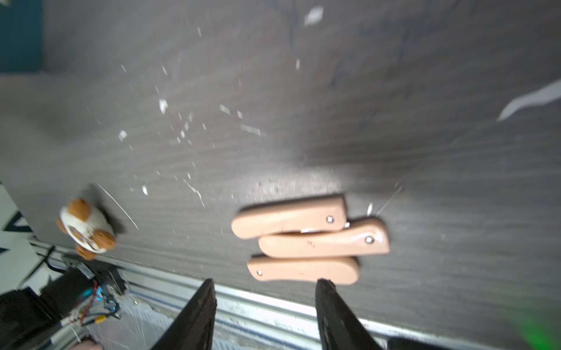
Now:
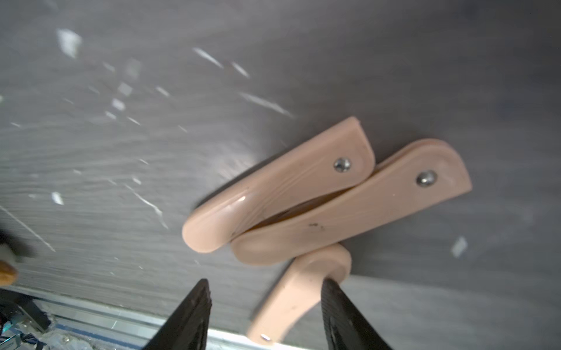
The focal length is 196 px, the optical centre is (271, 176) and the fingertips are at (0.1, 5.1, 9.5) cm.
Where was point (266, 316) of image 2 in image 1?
[266, 265]
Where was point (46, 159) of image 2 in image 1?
[142, 166]
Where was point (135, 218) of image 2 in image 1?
[187, 201]
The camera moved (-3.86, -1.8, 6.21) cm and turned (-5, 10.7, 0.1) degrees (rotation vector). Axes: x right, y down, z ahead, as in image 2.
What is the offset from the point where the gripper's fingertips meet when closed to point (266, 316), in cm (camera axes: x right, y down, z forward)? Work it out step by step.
Match in image 1: (266, 265)
Lens distortion: small
Without the rotation = (266, 265) rotated by (5, -10.7, -0.1) degrees = (230, 247)
Parallax in y = 247 - 316 = -69 px
Pixels from centre = 247 - 176 = 71 px
Depth = (focal length * move down - pixels from centre * move ahead) / parallax = (196 * (-1.8) - 71 * 6.21) / (-69) = (-352.8 - 440.91) / (-69) = -793.71 / (-69) = 11.5 cm
Right of the camera: about -0.3 cm
Down from the camera: about 7.7 cm
Offset = (right, down, depth) - fingertips = (-0.3, 7.7, 11.5) - (0.1, 5.1, 9.5) = (-0.4, 2.6, 2.0) cm
Between the fingers? no
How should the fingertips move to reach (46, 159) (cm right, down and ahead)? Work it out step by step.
Match in image 1: (142, 166)
Lens distortion: small
Without the rotation = (142, 166) rotated by (5, -10.7, -0.1) degrees = (80, 146)
Parallax in x = 80 - 46 = 34 px
Pixels from centre = 80 - 271 = -191 px
Depth = (focal length * move right - pixels from centre * move ahead) / parallax = (196 * (-3.86) - (-191) * 6.21) / 34 = (-756.56 - (-1186.11)) / 34 = 429.55 / 34 = 12.6 cm
Right of the camera = (x - centre x) * depth / focal length = (46 - 271) * 12.6 / 196 = -14.5 cm
Down from the camera = (y - centre y) * depth / focal length = (159 - 176) * 12.6 / 196 = -1.1 cm
Offset = (right, down, depth) - fingertips = (-14.5, -1.1, 12.6) - (0.1, 5.1, 9.5) = (-14.6, -6.2, 3.1) cm
Between the fingers? no
